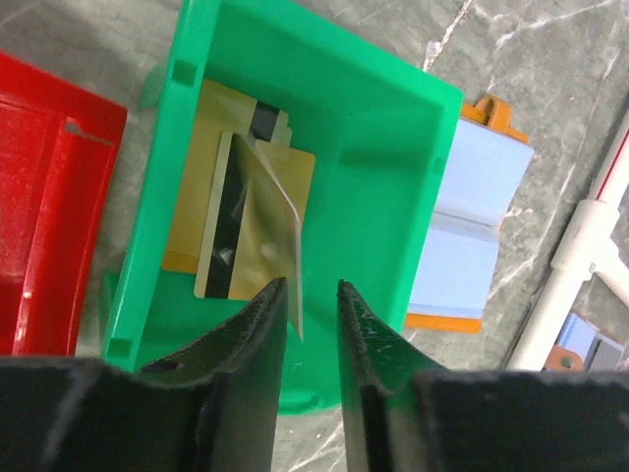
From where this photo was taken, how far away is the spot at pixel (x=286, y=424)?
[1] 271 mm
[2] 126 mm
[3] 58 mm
1
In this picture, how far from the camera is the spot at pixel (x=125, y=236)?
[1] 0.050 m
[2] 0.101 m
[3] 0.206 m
3
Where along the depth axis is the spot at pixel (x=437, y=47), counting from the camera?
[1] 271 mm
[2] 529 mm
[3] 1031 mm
1
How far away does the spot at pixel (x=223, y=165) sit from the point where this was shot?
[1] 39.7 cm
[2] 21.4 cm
2
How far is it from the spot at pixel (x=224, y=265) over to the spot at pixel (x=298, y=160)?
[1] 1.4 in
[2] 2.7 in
2
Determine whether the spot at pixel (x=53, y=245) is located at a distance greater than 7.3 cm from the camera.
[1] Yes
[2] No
1
